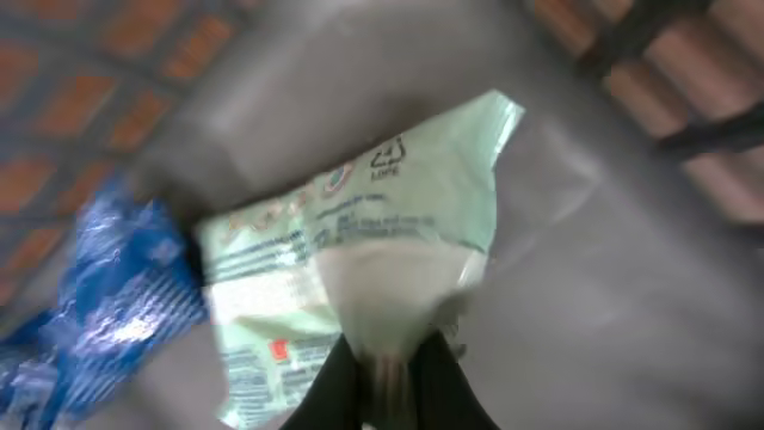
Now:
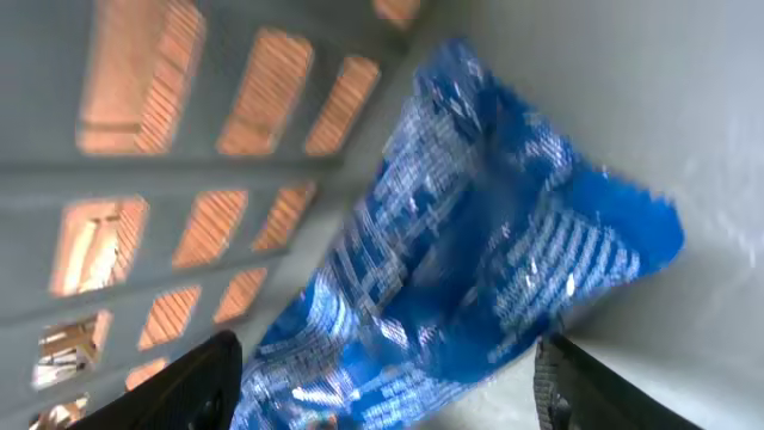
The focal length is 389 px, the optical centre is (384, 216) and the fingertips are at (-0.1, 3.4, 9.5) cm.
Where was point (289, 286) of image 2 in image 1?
[33, 302]
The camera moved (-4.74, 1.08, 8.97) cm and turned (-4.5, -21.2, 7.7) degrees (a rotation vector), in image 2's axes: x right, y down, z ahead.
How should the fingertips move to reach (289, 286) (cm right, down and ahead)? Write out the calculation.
In image 1: (33, 302)
Lens distortion: small
Without the rotation = (33, 302) rotated by (4.5, 21.2, -7.7) degrees = (247, 284)
Disparity in x = 247 − 289 = -42 px
Pixels from centre = 247 − 384 = -137 px
Depth = (focal length × move right − pixels from centre × move ahead) ÷ disparity = (389 × (-4.74) − (-137) × 8.97) ÷ (-42) = (-1843.86 − (-1228.89)) ÷ (-42) = -614.97 ÷ (-42) = 14.6 cm
Right of the camera = (x − centre x) × depth ÷ focal length = (289 − 384) × 14.6 ÷ 389 = -3.6 cm
Down from the camera = (y − centre y) × depth ÷ focal length = (286 − 216) × 14.6 ÷ 389 = 2.6 cm
Offset = (right, down, depth) − fingertips = (-3.6, 2.6, 14.6) − (-0.1, 3.4, 9.5) = (-3.5, -0.8, 5.1) cm
Between the fingers? no
